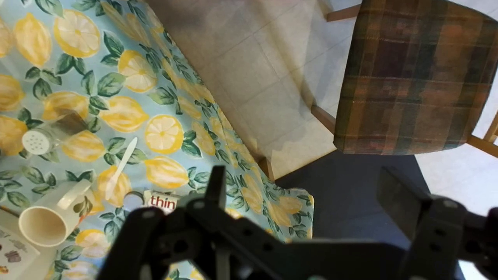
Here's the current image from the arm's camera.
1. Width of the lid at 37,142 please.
4.4 centimetres.
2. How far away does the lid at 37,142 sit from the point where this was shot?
43.6 centimetres.
